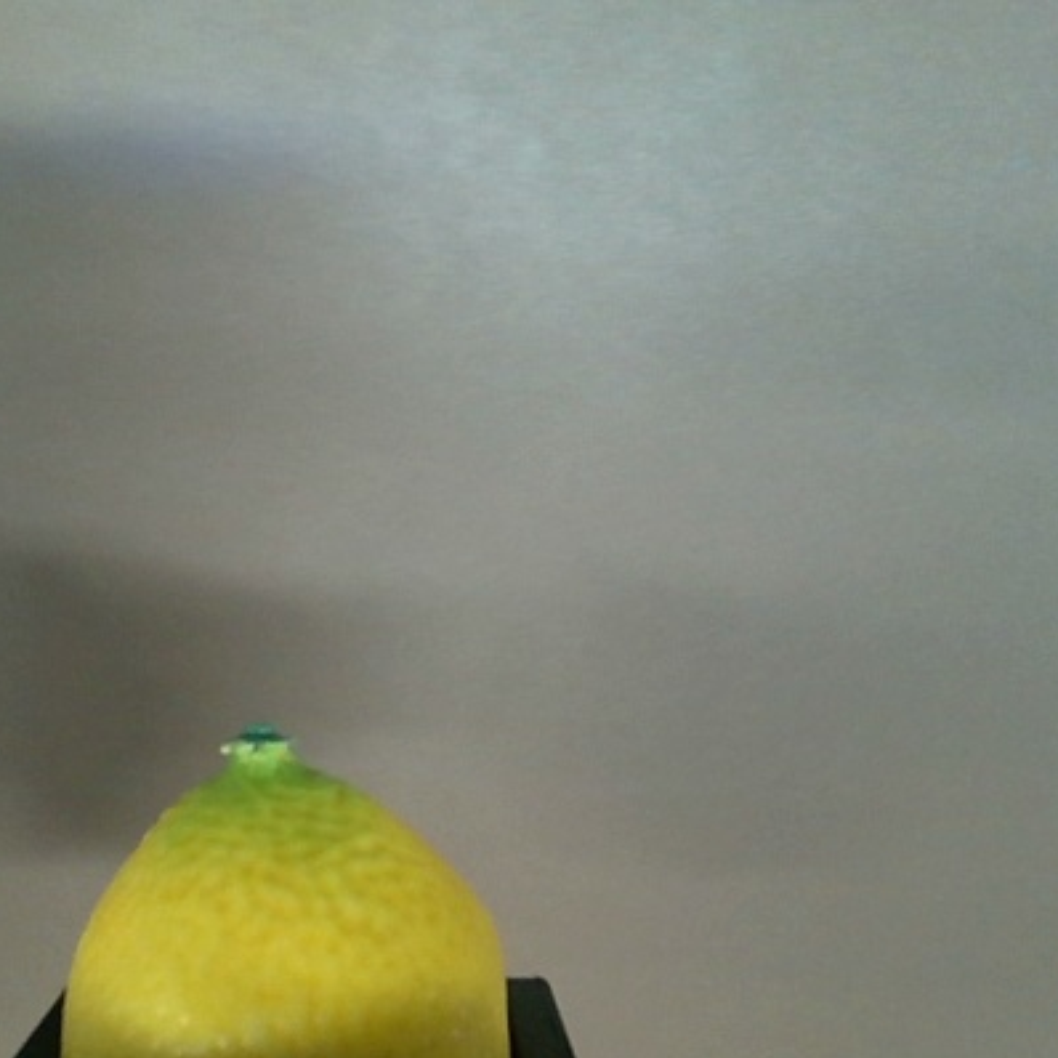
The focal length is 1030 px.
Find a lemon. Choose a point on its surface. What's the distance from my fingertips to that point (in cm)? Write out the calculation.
Where the fingertips would meet: pixel (308, 1016), depth ≈ 16.4 cm
Lemon: pixel (291, 1056), depth ≈ 11.2 cm
Forward = object depth - fingertip depth = 11.2 - 16.4 = -5.2 cm
Right of the fingertips ≈ 0.2 cm
Down from the fingertips ≈ -1.4 cm
Straight-line distance = sqrt(forward^2 + right^2 + down^2) = sqrt((-5.2)^2 + 0.2^2 + (-1.4)^2) = 5.4 cm
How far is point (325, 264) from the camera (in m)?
0.22
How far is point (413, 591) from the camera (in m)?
0.25
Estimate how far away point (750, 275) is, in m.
0.23
